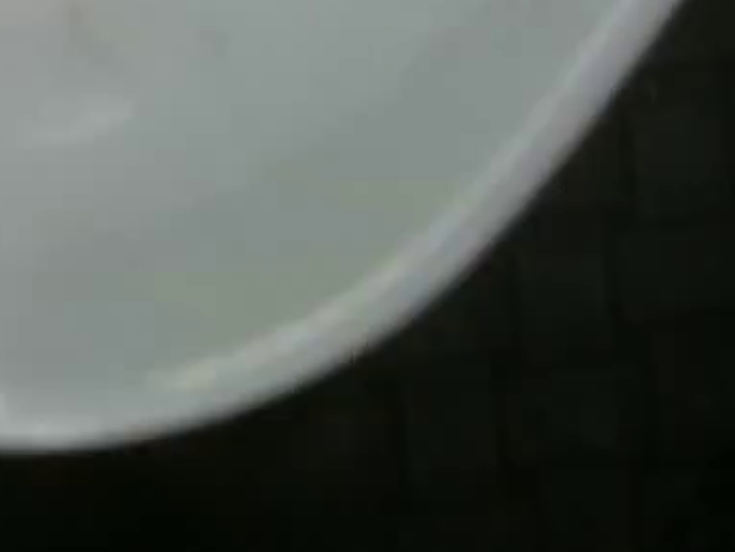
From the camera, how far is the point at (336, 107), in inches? 4.4
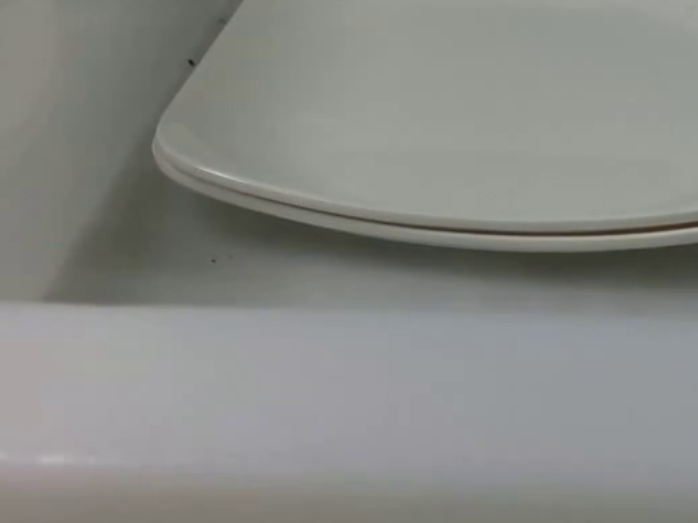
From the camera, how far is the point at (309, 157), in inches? 17.2
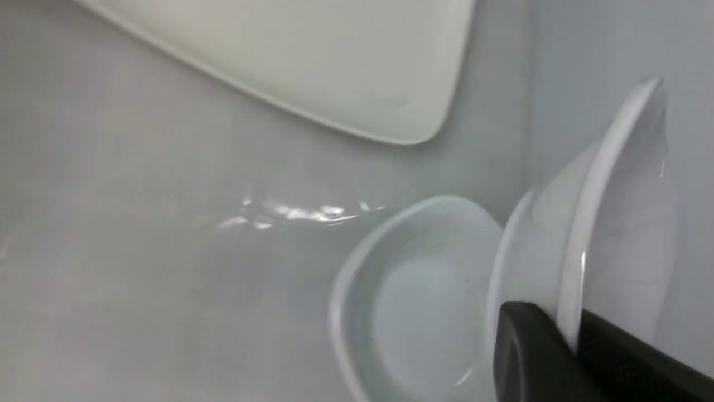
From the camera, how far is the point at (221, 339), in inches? 9.3
